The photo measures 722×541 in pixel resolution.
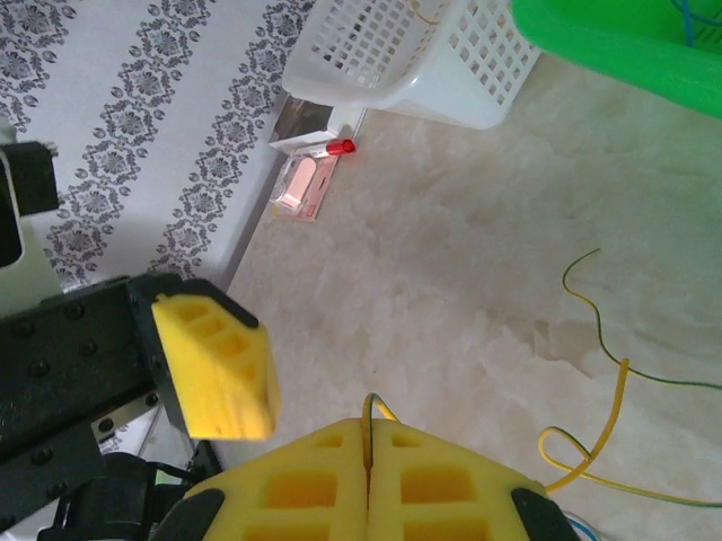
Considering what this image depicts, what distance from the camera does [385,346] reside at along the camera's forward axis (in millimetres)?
354

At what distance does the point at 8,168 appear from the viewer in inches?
5.29

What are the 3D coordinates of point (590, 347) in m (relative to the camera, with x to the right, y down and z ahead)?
(0.119, 0.038, 0.230)

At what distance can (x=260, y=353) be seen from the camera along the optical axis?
0.485 feet

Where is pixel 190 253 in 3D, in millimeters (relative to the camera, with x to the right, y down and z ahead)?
(-268, -35, 694)

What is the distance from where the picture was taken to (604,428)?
0.212 m

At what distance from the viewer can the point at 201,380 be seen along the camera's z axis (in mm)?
153

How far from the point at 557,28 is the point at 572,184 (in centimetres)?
10.5

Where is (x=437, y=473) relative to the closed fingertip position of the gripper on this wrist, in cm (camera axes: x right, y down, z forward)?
(1.2, -0.3, -2.3)

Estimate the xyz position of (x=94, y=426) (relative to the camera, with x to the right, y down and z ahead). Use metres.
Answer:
(-0.103, 0.058, 0.170)

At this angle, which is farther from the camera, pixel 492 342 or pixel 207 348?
pixel 492 342

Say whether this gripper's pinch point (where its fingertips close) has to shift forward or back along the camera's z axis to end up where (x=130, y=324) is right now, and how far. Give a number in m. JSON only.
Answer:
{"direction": "forward", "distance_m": 0.081}

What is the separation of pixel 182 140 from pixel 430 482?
675mm

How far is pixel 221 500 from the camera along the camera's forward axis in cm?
6.1

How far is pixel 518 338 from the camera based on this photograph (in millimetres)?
265

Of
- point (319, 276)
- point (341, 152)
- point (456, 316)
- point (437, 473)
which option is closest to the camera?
point (437, 473)

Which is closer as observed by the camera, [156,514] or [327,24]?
[156,514]

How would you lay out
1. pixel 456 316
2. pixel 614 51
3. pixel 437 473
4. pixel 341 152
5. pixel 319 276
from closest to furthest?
1. pixel 437 473
2. pixel 614 51
3. pixel 456 316
4. pixel 319 276
5. pixel 341 152

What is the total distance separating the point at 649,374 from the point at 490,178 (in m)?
0.173

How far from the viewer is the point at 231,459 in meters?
0.486

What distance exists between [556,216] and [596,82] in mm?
93

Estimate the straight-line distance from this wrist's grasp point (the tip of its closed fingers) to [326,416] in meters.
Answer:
0.302

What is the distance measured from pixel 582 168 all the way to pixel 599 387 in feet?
0.431

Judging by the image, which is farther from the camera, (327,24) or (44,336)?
(327,24)

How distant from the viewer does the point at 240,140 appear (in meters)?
0.687

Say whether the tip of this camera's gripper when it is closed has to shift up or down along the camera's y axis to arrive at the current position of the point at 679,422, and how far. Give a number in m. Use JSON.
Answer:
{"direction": "down", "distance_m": 0.028}

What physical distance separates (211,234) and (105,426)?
0.557 meters
